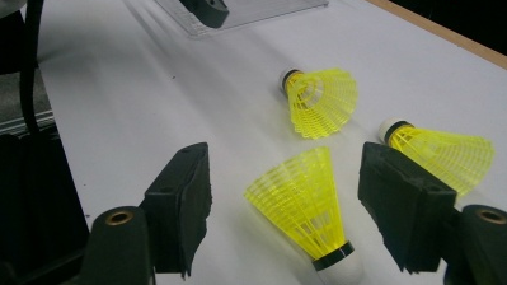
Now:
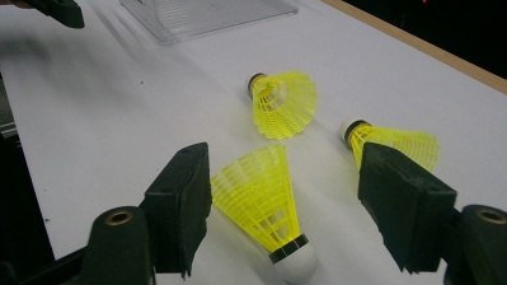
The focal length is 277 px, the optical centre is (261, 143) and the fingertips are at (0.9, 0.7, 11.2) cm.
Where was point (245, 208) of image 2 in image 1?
[290, 212]
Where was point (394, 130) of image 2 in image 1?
[442, 133]
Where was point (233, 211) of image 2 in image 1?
[276, 216]
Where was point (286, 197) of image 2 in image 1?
[332, 202]
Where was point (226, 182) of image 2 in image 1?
[271, 185]
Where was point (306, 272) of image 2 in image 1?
[352, 282]
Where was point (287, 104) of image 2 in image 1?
[323, 103]
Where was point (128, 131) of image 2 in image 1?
[163, 128]
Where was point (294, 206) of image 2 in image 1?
[339, 212]
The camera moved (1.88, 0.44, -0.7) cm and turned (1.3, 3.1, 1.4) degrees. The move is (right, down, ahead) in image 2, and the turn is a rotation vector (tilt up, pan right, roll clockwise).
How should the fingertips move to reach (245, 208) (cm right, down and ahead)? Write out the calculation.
In image 1: (290, 212)
Lens distortion: small
Without the rotation = (290, 212) rotated by (-1.3, -3.1, -1.4) degrees = (277, 218)
Parallax in x = 277 - 245 = 32 px
Pixels from centre = 277 - 261 = 16 px
Depth = (focal length · move right - pixels from centre · move ahead) / parallax = (277 · 1.88 - 16 · (-0.7)) / 32 = (520.76 - (-11.2)) / 32 = 531.96 / 32 = 16.6 cm
Right of the camera = (x - centre x) · depth / focal length = (245 - 261) · 16.6 / 277 = -1.0 cm
Down from the camera = (y - centre y) · depth / focal length = (208 - 143) · 16.6 / 277 = 3.9 cm
From the fingertips = (right, down, depth) - fingertips = (-1.0, 3.9, 16.6) - (0.9, 0.7, 11.2) = (-1.9, 3.2, 5.4) cm
If I closed now, would that point be between the fingertips? no
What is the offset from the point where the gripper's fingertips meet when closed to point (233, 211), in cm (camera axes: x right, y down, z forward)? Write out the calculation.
In image 1: (276, 216)
Lens distortion: small
Without the rotation = (276, 216) rotated by (-1.3, -3.1, -1.4) degrees = (263, 222)
Parallax in x = 263 - 233 = 30 px
Pixels from centre = 263 - 261 = 2 px
Depth = (focal length · move right - pixels from centre · move ahead) / parallax = (277 · 1.88 - 2 · (-0.7)) / 30 = (520.76 - (-1.4)) / 30 = 522.16 / 30 = 17.4 cm
Right of the camera = (x - centre x) · depth / focal length = (233 - 261) · 17.4 / 277 = -1.8 cm
Down from the camera = (y - centre y) · depth / focal length = (211 - 143) · 17.4 / 277 = 4.3 cm
From the fingertips = (right, down, depth) - fingertips = (-1.8, 4.3, 17.4) - (0.9, 0.7, 11.2) = (-2.7, 3.6, 6.2) cm
If I closed now, would that point be between the fingertips? no
